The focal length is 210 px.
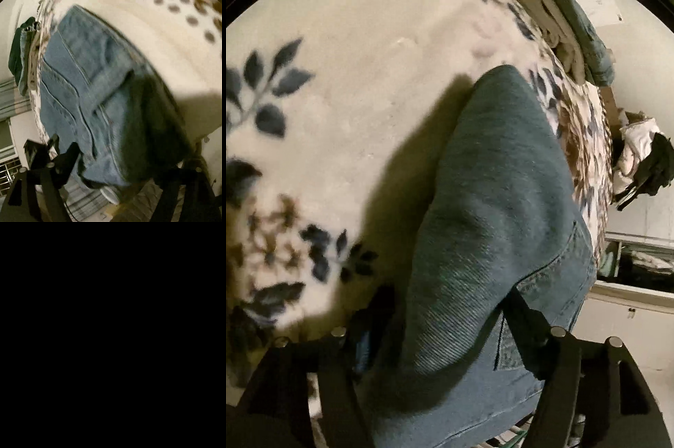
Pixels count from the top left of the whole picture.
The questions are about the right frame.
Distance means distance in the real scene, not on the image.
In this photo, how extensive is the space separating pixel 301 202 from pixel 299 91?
0.054 meters

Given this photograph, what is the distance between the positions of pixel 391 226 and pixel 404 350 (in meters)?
0.064

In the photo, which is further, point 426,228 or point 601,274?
point 601,274

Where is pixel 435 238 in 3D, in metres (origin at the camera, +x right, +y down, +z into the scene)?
(-0.006, 0.006, 0.088)

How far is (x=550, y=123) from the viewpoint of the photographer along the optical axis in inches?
7.07

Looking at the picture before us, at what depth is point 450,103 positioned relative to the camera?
0.368 ft

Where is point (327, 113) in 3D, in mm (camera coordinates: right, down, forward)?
(-56, -52, 76)

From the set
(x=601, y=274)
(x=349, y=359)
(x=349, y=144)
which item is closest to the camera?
(x=349, y=359)

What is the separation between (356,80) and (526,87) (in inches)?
3.89

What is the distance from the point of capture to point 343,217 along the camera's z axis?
0.095 metres

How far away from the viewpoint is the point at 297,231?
8.1 centimetres

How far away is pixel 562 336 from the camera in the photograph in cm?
7.0

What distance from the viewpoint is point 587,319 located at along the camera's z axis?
228.4 cm

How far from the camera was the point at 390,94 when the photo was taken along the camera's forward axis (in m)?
0.091

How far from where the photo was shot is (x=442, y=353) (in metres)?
0.077

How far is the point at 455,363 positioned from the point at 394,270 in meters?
0.062

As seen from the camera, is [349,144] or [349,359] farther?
[349,144]
